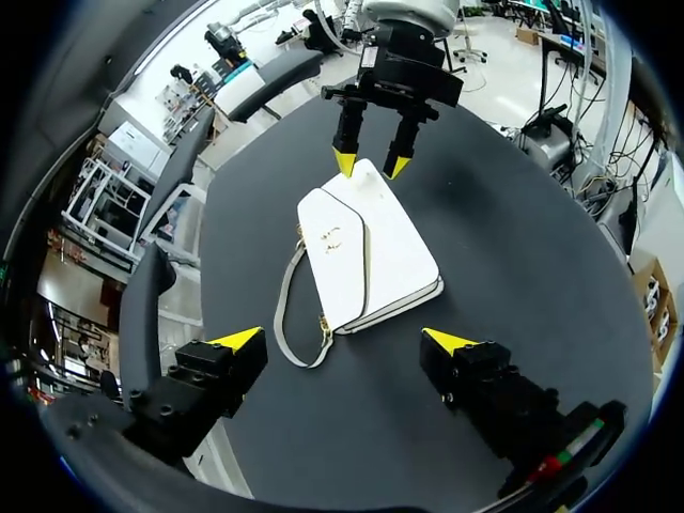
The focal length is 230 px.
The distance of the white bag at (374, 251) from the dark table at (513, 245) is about 17.9 cm.
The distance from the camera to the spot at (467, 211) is 26.6 cm.
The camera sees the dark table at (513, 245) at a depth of 22.1 cm.
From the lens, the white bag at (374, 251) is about 23.9 cm away.
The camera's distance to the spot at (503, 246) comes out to 22.8 cm.
